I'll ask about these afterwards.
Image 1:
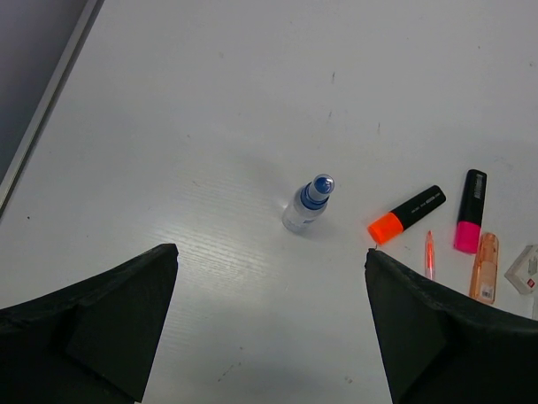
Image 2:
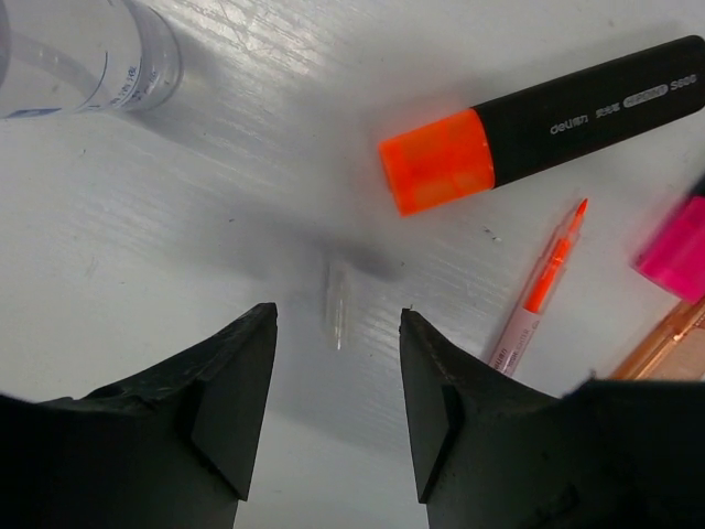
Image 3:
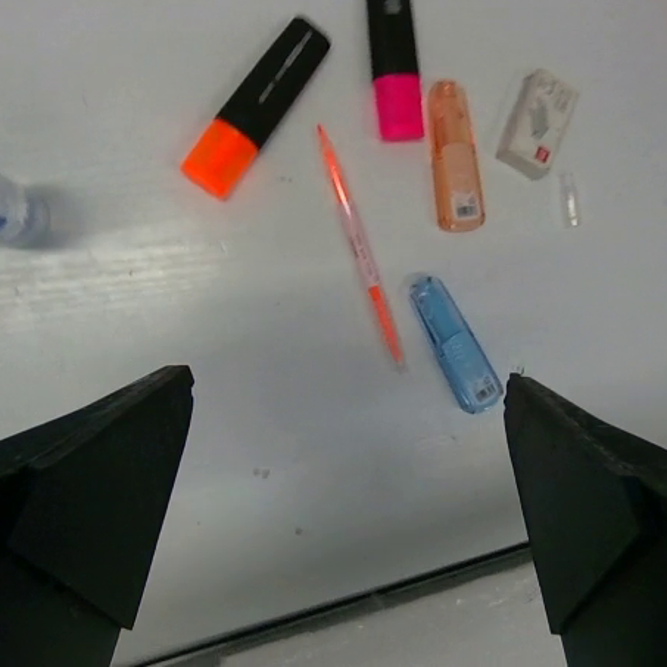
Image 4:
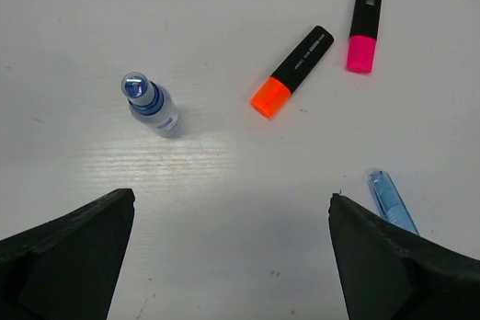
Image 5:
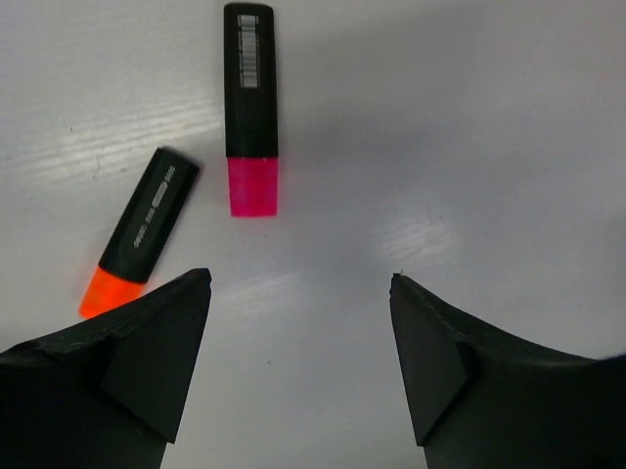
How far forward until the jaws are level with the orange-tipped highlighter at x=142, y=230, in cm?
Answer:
4.9 cm
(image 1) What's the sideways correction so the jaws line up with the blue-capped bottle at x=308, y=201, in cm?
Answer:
2.6 cm to the right
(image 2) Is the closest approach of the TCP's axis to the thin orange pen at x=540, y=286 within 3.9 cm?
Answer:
no
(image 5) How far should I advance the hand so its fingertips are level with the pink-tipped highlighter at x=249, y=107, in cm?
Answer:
8.8 cm
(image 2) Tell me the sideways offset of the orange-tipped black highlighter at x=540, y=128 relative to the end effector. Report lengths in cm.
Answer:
6.4 cm to the right
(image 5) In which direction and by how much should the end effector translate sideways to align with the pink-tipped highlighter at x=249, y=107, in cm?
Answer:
2.6 cm to the left
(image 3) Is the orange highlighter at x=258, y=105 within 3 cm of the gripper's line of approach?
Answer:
no
